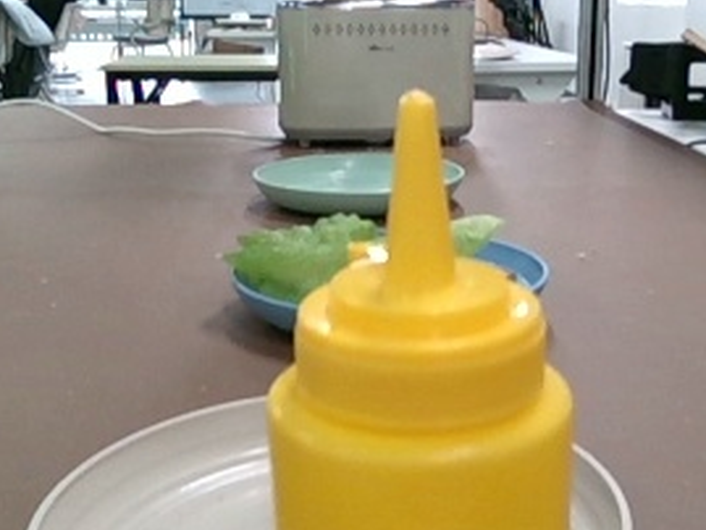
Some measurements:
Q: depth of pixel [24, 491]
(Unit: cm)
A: Approximately 41.7 cm
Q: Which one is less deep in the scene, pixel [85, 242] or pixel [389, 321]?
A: Pixel [389, 321]
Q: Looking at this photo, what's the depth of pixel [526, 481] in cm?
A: Approximately 14.2 cm
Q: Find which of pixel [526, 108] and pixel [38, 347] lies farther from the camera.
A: Pixel [526, 108]
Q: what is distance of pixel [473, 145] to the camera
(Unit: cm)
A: Approximately 128.1 cm
